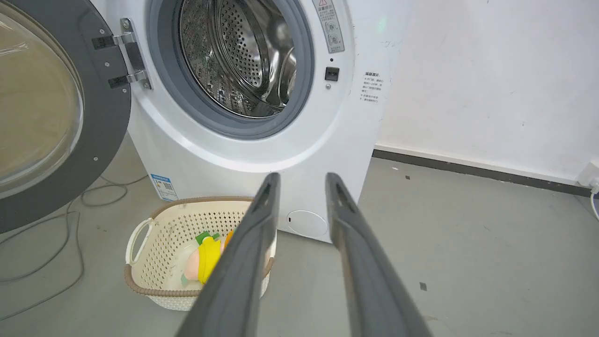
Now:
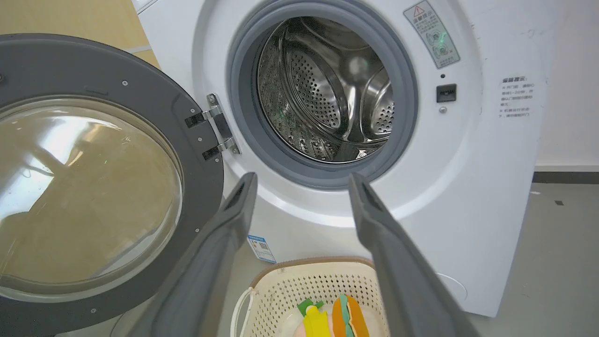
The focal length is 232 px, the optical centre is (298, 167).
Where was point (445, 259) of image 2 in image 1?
[317, 202]
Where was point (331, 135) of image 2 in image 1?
[250, 93]
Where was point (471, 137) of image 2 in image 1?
[342, 111]
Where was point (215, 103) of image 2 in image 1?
[129, 29]
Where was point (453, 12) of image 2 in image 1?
[344, 12]
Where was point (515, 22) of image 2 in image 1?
[378, 33]
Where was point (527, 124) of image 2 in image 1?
[375, 108]
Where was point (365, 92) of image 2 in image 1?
[286, 59]
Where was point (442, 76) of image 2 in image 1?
[331, 59]
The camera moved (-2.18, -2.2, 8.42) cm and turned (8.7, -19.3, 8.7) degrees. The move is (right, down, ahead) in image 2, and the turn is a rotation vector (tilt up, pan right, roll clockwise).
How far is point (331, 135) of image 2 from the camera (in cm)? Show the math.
In image 1: (250, 93)
Lens distortion: small
With the camera's turn undone = (250, 93) rotated by (-8.7, 19.3, -8.7) degrees = (322, 133)
Parallax in x = 322 - 331 = -9 px, too small to triangulate
Depth by eye ≈ 81.0 cm
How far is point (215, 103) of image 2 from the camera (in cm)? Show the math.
In image 1: (129, 29)
Lens distortion: too large to triangulate
Depth by eye ≈ 48.2 cm
